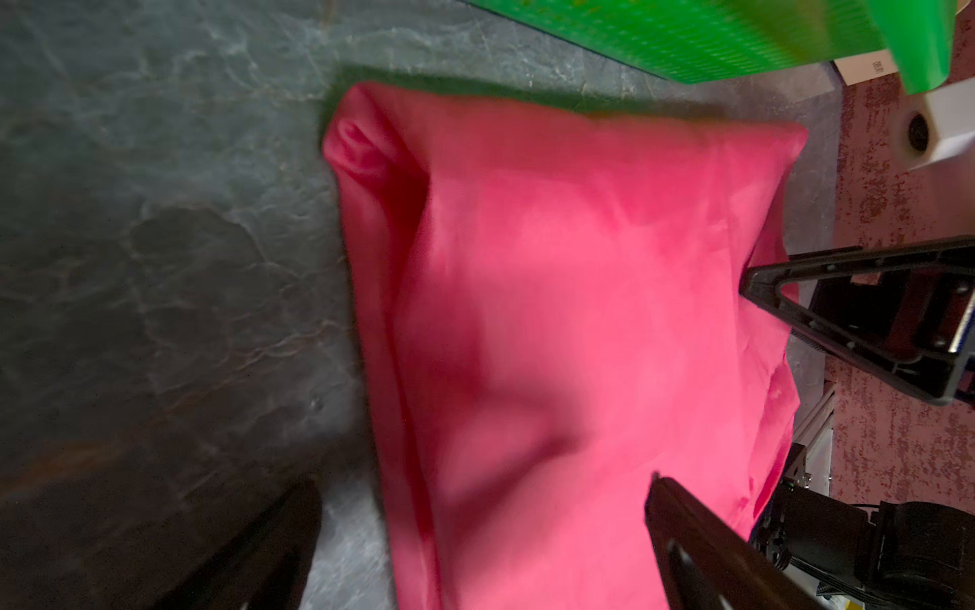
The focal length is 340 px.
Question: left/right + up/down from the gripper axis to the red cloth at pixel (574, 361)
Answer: 2.9 centimetres to the right, then 2.3 centimetres up

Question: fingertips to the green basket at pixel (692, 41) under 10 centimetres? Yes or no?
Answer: no

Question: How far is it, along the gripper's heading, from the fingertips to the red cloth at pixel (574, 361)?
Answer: around 2.7 centimetres

